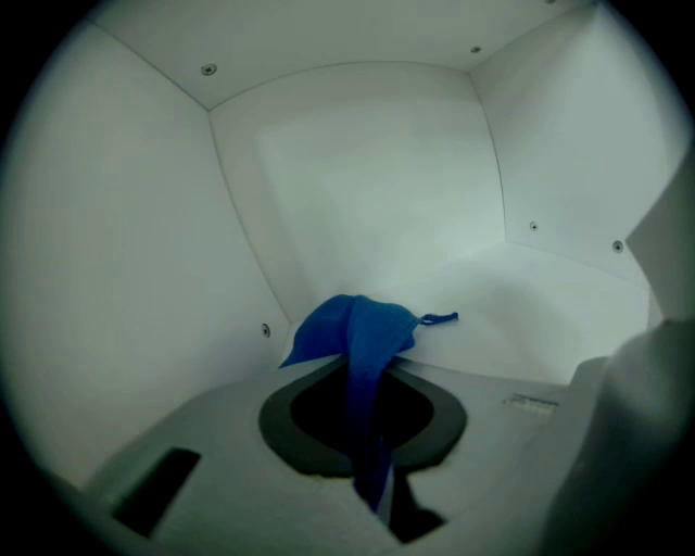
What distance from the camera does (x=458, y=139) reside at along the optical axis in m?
0.17

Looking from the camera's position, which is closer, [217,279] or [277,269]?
[217,279]

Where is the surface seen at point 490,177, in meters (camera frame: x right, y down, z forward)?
(0.220, -0.158, 0.190)

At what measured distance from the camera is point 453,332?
135 mm

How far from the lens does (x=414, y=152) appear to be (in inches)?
6.60

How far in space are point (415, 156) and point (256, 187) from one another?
192mm

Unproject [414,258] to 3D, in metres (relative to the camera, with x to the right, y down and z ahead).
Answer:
(0.086, -0.025, 0.217)

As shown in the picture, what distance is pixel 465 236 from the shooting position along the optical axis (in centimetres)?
21.8

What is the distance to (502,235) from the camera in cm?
22.9

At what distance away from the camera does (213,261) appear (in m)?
0.12

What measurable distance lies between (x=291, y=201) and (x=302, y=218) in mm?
23

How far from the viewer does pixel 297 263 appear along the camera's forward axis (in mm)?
194

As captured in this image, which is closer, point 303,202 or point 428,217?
point 303,202

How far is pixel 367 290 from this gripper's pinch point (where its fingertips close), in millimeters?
118

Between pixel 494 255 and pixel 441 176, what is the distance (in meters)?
0.15

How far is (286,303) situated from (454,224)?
261 mm

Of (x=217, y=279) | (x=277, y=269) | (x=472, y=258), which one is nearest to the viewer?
(x=217, y=279)

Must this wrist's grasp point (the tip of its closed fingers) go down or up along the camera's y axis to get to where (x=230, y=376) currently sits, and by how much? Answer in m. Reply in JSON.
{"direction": "down", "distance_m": 0.026}

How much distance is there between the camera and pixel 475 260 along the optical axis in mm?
220

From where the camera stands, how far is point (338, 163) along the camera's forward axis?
162mm

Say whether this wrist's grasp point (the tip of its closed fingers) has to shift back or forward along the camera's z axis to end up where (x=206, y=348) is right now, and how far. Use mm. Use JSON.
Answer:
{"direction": "back", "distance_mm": 20}

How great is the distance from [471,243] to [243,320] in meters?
0.32

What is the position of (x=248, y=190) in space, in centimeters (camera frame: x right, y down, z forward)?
(-11.8, -9.8, 15.6)

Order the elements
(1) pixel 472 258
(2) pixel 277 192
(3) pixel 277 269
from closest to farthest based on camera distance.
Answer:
(2) pixel 277 192, (3) pixel 277 269, (1) pixel 472 258

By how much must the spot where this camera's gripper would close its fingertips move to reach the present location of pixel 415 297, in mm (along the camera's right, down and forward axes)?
(72, -28, 89)

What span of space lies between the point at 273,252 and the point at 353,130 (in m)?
0.17
